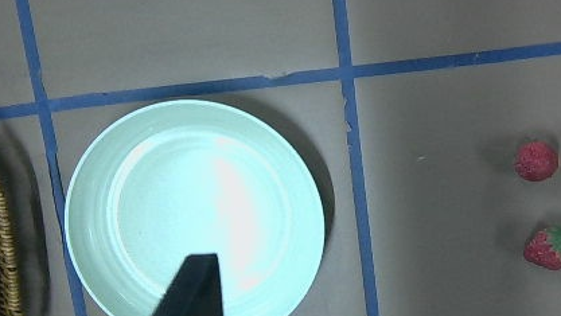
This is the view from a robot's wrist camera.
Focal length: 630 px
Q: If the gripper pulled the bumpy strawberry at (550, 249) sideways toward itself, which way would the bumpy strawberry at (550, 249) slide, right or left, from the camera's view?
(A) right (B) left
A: B
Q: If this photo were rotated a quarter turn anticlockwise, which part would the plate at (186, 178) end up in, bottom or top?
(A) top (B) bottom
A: B
